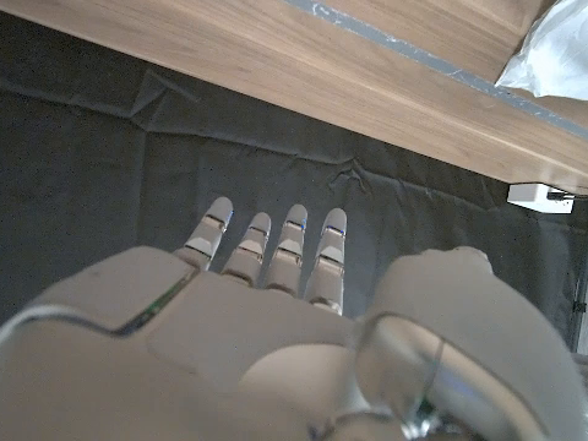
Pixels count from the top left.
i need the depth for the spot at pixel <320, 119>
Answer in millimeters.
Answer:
Around 559 mm.
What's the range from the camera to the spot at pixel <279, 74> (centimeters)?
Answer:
The depth is 42.0 cm.
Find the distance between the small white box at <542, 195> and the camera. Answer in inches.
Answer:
Approximately 26.0 in.
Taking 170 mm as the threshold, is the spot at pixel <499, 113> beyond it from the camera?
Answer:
yes
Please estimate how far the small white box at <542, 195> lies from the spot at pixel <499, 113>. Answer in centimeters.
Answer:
It's about 42.2 cm.
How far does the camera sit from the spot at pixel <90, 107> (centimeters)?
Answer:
It's 47.5 cm away.
